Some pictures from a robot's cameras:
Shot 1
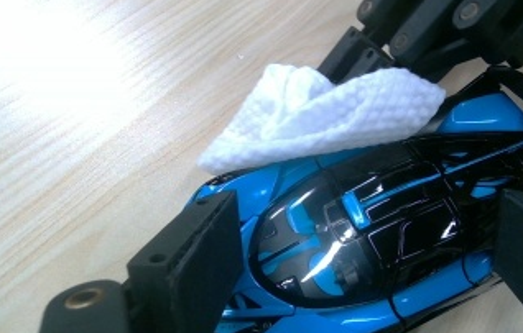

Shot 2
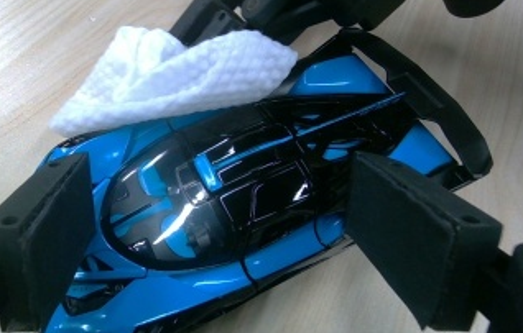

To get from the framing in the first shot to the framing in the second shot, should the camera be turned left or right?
right
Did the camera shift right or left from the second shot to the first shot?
left
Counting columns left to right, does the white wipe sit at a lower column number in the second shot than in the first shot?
yes
